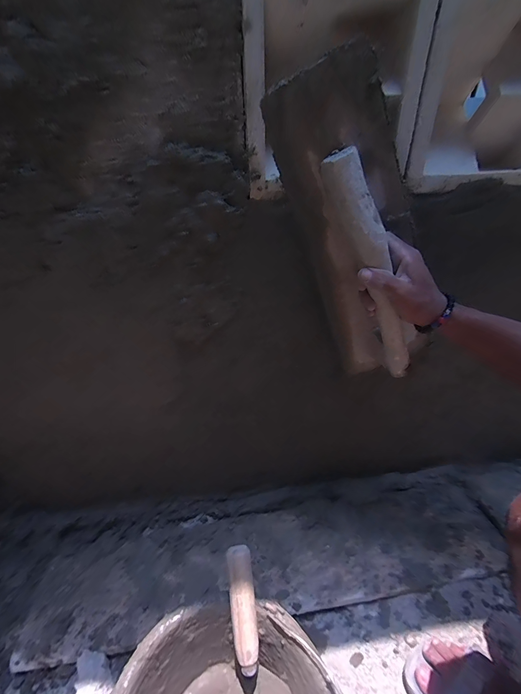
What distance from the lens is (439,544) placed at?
1.908 ft

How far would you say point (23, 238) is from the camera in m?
0.373

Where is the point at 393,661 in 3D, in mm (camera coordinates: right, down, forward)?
(204, 486, 464)

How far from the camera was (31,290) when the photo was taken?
0.412m

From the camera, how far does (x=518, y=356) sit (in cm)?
36.5

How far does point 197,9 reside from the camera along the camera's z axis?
290 mm

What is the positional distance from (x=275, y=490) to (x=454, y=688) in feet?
1.264

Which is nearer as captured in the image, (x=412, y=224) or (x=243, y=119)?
(x=243, y=119)

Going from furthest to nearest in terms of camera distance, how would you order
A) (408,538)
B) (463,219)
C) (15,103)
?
(408,538)
(463,219)
(15,103)

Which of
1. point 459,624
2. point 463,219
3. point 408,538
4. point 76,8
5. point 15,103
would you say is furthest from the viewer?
point 408,538

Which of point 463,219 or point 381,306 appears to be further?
point 463,219

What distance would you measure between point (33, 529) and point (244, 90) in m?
0.828

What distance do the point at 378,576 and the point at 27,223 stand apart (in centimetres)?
77.6

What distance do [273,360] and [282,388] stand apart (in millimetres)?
65

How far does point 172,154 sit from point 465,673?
2.591ft

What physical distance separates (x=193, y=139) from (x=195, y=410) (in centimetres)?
42.1

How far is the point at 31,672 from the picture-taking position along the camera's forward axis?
469 mm

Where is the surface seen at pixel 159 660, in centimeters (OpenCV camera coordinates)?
(-12.7, 39.2, 37.5)

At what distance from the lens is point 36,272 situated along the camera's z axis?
0.399 m

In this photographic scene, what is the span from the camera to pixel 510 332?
0.360m

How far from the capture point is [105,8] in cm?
28.2

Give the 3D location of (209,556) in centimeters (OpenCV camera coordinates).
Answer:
(-9.9, 40.9, 58.6)

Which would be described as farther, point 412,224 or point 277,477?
point 277,477
